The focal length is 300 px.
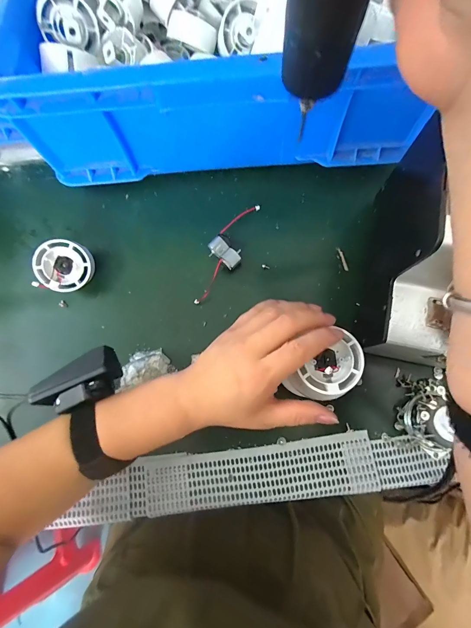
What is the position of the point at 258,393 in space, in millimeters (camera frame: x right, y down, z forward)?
(16, 55, 209)

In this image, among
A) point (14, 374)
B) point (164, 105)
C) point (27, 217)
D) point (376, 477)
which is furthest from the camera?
point (27, 217)

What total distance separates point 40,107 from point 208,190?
0.17 metres

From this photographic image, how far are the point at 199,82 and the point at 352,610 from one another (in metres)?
0.51

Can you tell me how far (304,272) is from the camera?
345mm

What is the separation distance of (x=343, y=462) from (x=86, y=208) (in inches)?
15.99

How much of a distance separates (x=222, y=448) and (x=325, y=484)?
4.13 inches

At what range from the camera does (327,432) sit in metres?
0.30

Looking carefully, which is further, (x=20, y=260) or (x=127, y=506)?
(x=20, y=260)

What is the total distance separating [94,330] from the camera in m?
0.34

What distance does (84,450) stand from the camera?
0.23 meters

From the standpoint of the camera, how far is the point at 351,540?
0.38 meters

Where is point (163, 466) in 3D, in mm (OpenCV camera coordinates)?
(-73, 153, 303)

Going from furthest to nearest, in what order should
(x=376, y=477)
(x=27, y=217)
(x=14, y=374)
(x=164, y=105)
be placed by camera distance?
(x=27, y=217)
(x=14, y=374)
(x=376, y=477)
(x=164, y=105)

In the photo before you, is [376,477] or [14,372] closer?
[376,477]

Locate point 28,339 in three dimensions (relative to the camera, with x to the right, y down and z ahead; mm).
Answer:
(-236, 29, 342)

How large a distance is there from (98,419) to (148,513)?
0.12 metres

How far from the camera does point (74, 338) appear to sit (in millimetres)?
341

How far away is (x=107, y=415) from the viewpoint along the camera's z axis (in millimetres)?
242

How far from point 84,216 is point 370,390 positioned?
0.39 m

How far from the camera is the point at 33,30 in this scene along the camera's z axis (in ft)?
0.96

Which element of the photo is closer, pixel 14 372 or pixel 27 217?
pixel 14 372

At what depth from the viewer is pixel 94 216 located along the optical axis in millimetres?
367
